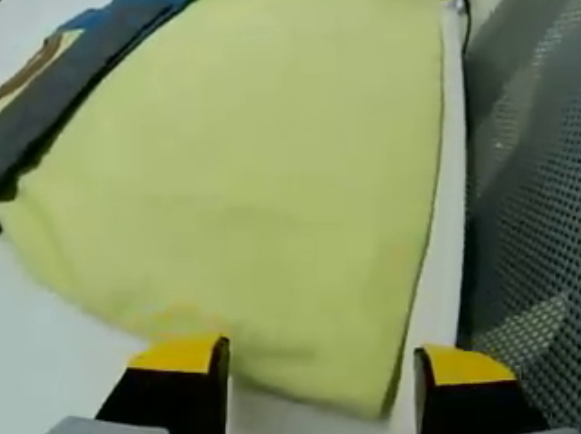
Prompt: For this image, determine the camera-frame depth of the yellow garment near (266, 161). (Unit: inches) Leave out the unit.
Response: 7.6

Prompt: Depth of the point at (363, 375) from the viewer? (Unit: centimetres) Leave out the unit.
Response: 12.6

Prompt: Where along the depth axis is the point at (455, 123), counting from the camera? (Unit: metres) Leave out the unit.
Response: 0.196

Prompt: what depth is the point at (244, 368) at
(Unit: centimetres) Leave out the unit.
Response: 13.5

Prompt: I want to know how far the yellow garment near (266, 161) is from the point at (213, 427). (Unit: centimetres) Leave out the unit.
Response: 13.5

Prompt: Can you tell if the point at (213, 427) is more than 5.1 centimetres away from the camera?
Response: Yes.

